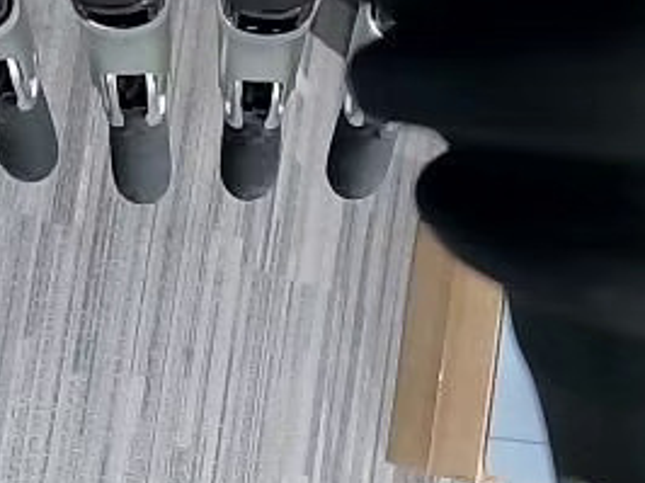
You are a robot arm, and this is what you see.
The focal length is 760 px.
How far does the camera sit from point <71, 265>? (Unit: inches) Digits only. 25.1
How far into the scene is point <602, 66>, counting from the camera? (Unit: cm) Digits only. 5.8
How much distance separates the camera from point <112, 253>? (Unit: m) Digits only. 0.677
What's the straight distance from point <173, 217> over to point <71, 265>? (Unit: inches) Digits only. 5.5
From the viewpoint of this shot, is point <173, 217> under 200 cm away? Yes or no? Yes.
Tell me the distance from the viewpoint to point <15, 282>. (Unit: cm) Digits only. 58.7
